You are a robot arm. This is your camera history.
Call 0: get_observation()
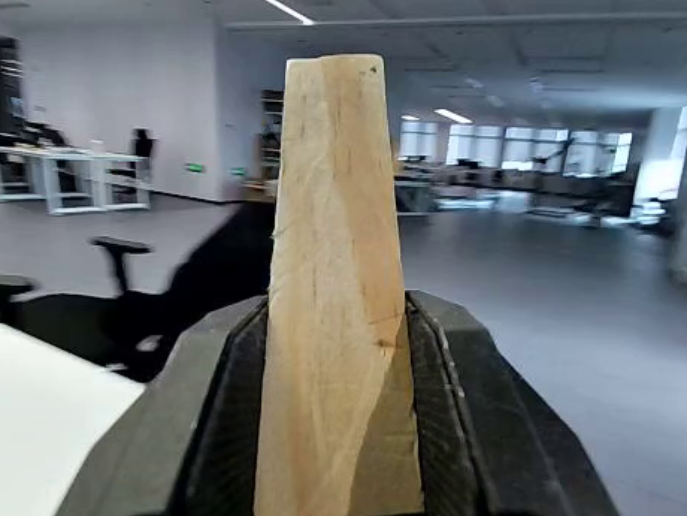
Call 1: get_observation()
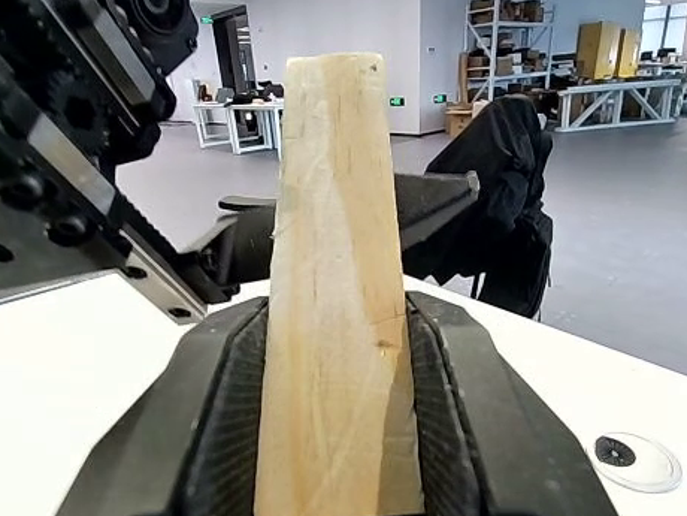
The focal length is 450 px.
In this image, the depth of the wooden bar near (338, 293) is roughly 9.5 cm.
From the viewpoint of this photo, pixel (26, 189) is 8.1 cm away.
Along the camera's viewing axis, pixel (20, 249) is 9.0 cm out.
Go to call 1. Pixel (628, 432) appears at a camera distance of 35.2 cm.
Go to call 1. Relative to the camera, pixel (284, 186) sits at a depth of 11.2 cm.
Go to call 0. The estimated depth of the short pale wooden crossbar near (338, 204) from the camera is 10.7 cm.
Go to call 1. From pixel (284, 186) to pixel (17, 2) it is 6.4 cm.
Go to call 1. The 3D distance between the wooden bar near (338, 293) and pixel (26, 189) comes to 6.1 cm.
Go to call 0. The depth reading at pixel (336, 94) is 12.1 cm.
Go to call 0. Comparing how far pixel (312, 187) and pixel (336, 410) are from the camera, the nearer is pixel (336, 410).
